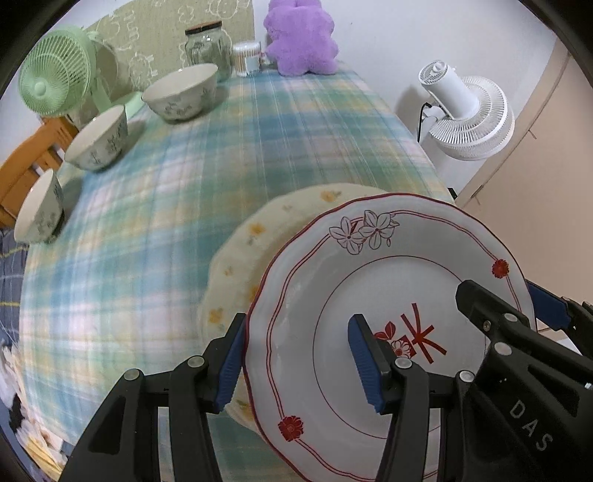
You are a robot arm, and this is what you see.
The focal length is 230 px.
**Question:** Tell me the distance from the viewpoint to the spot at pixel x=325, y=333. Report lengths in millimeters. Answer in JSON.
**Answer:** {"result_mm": 125}

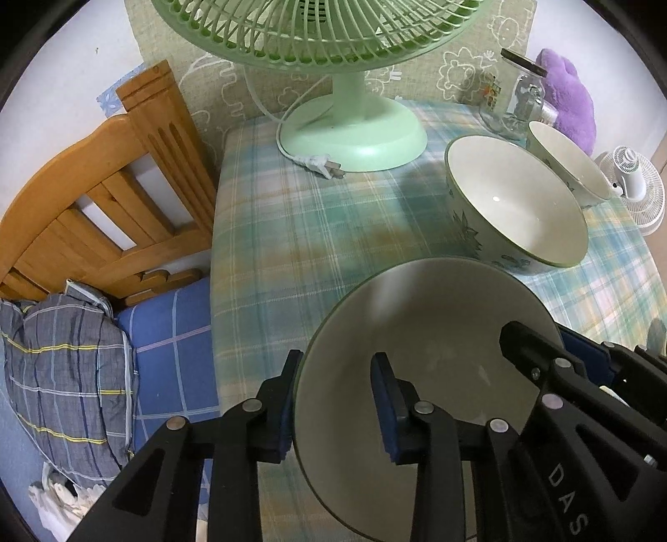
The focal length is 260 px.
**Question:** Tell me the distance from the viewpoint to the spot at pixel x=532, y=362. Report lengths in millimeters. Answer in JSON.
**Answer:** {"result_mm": 87}

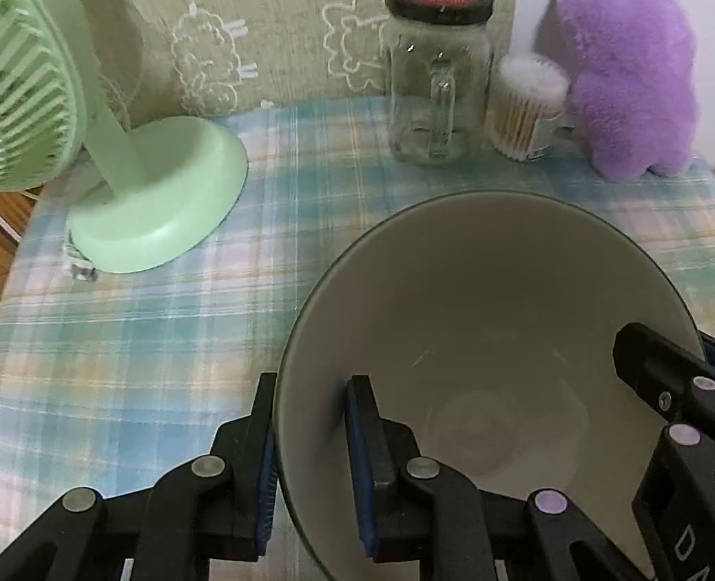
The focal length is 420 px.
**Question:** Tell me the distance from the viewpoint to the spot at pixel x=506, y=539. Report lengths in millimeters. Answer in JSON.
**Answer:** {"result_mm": 66}

